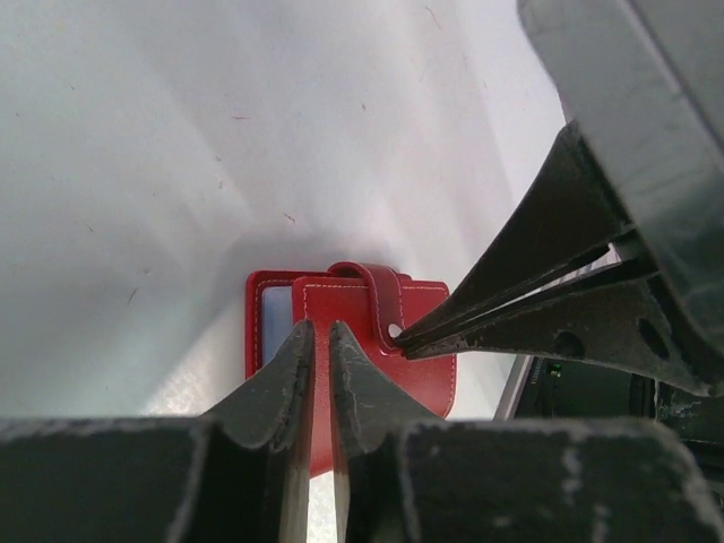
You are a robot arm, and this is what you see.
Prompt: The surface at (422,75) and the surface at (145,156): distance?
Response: 18.2 centimeters

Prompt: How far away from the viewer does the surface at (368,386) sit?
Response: 9.3 centimeters

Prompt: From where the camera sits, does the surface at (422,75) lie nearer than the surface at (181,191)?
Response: no

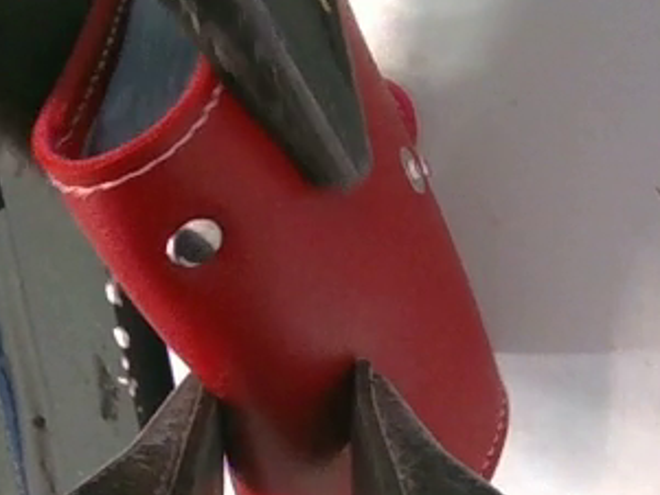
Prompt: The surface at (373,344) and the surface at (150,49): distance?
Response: 5.4 centimeters

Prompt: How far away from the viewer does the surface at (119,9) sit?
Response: 12.1 centimeters

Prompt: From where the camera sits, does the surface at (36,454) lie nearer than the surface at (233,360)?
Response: no

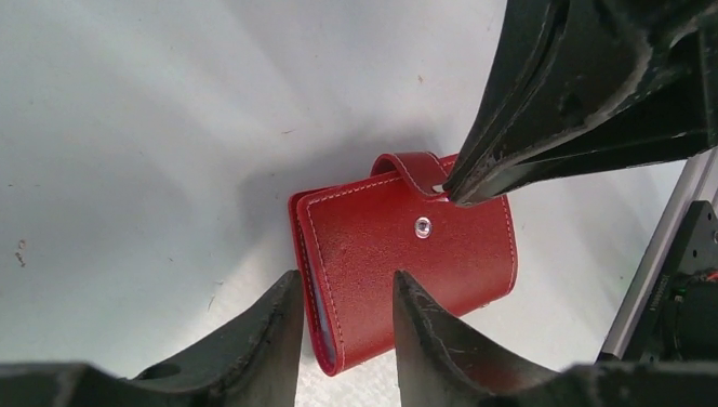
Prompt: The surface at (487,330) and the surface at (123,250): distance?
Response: 18.5 centimeters

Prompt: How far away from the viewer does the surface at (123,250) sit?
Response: 15.5 centimeters

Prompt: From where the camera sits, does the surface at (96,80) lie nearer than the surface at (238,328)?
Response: no

